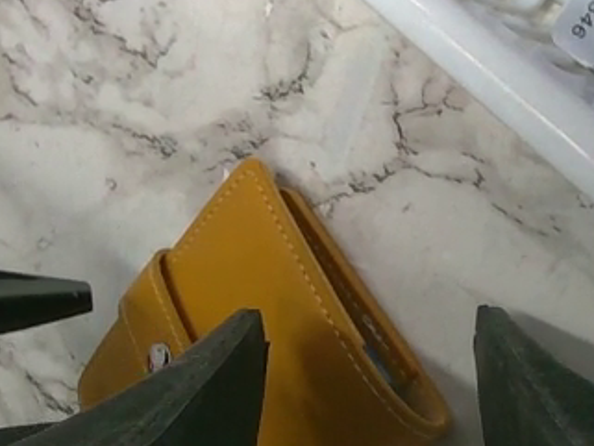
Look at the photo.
Camera-to-white basket at pixel (541,89) range? Maybe 9.8 centimetres.
How far away does the point at (160,235) sit from the point where this was shot? That's 22.1 centimetres.
Estimate depth: the card holder at pixel (282,339). Depth: 16.9 centimetres.
Which is at less depth: the point at (365,219) or the point at (28,152)? Closer: the point at (365,219)
Report the point-to-point distance between the white basket at pixel (541,89) and the point at (365,219). ~7.7 centimetres
Find the distance between the point at (295,143) and the camera. Roughly 18.5 centimetres from the viewpoint.
Give the depth of the point at (507,143) relative to the camera. Looks like 14.6 centimetres.
I want to know how far the point at (587,335) is from the camera. Maybe 13.5 centimetres.
